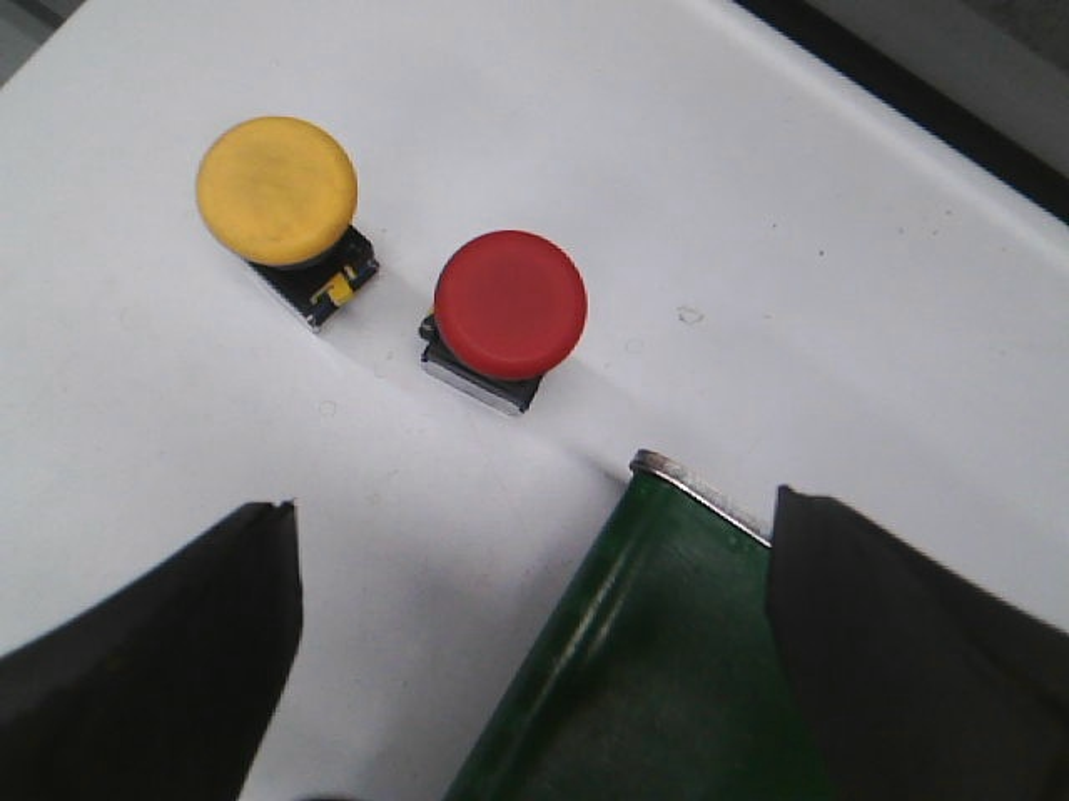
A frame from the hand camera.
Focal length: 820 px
- Toward the smooth yellow plastic button located at x=276, y=182: must the red button located at x=510, y=296 shift left or right in the frame?
= left
- Is the smooth yellow plastic button located at x=276, y=182 more than 1 inch wide?
= yep
- Does the red button located at x=510, y=296 measure wider than 1.9 inches?
= nope
